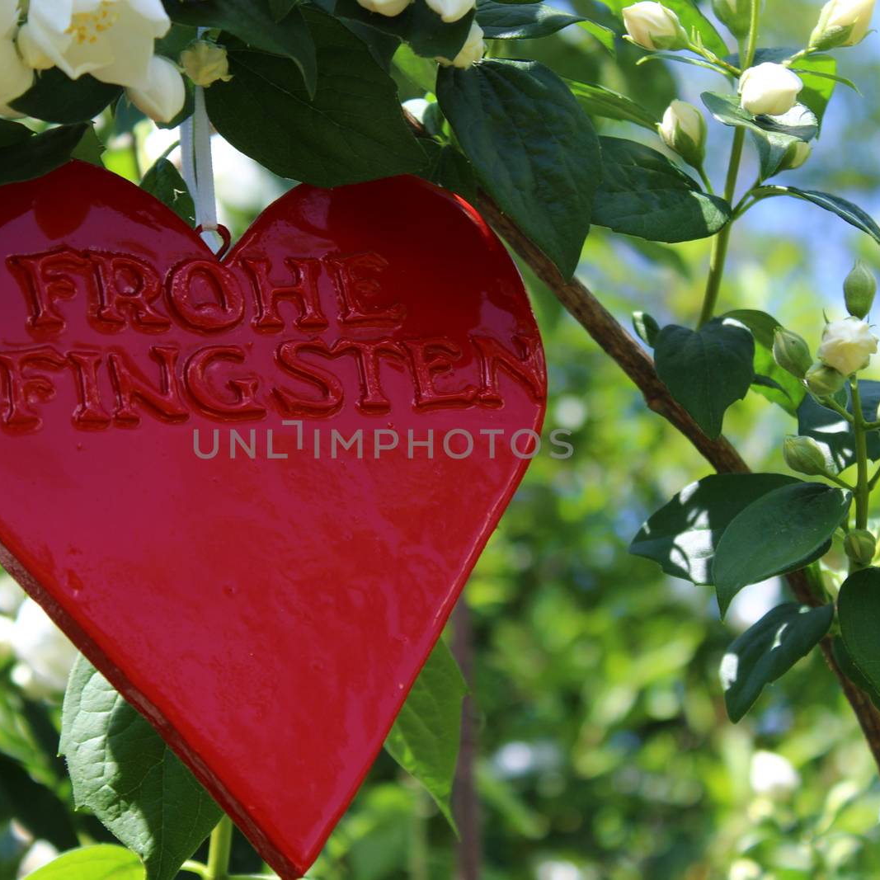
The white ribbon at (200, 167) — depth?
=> 40.2 cm.
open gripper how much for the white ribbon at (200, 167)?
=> 0.6 cm.
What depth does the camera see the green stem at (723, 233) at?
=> 43.1 cm.
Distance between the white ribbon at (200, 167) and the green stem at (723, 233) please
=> 11.3 cm.
